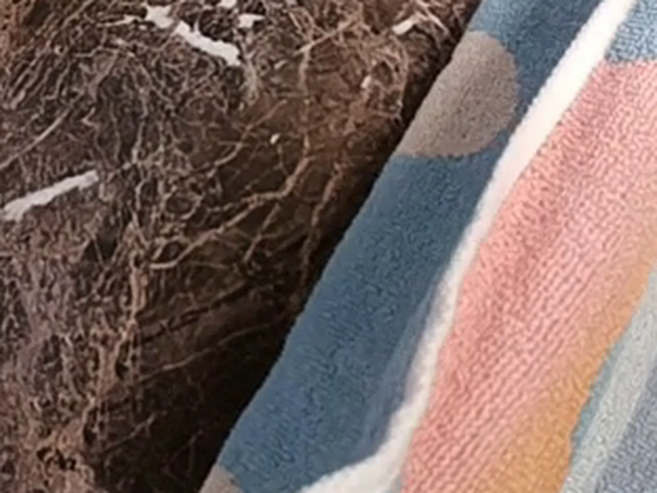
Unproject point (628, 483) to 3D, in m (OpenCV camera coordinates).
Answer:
(0.076, 0.060, 0.166)

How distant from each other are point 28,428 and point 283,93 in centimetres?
11.9

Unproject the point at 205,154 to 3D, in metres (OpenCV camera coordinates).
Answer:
(-0.035, -0.026, 0.203)

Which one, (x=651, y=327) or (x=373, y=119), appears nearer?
(x=651, y=327)

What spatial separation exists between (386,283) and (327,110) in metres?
0.058

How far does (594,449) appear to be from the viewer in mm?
168

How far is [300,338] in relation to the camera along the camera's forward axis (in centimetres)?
17.8

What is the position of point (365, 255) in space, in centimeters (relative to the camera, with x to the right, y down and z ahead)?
(0.9, 0.2, 18.1)

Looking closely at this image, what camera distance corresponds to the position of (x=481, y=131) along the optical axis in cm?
18.9

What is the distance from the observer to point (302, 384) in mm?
172

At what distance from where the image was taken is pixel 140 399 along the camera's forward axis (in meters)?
0.182

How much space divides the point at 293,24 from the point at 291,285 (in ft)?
0.272

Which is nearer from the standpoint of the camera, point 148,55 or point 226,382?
point 226,382

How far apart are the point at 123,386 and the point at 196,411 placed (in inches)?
0.84

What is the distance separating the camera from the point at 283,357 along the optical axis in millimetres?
178

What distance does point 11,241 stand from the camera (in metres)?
0.197

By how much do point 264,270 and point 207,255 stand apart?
0.64 inches

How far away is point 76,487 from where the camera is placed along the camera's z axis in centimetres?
17.5

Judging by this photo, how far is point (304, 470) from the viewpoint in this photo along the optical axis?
161 mm
